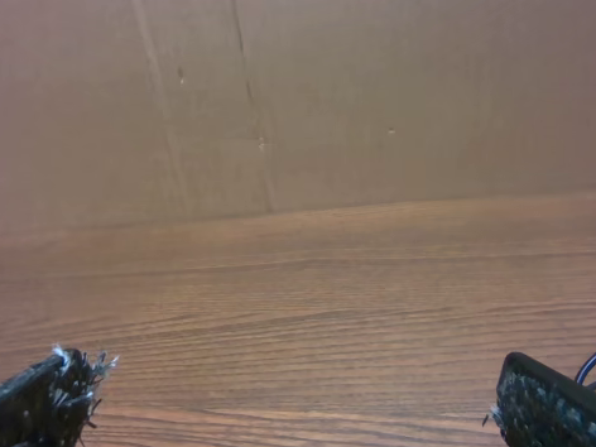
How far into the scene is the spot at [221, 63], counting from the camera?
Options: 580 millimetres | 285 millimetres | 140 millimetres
580 millimetres

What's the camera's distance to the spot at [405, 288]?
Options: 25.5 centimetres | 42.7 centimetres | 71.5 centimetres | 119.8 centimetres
42.7 centimetres

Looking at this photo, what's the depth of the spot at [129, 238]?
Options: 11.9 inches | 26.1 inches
26.1 inches

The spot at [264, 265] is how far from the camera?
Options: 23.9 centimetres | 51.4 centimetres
51.4 centimetres

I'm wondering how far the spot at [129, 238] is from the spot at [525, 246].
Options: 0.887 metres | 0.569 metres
0.569 metres

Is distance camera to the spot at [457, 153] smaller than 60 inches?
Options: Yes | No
Yes

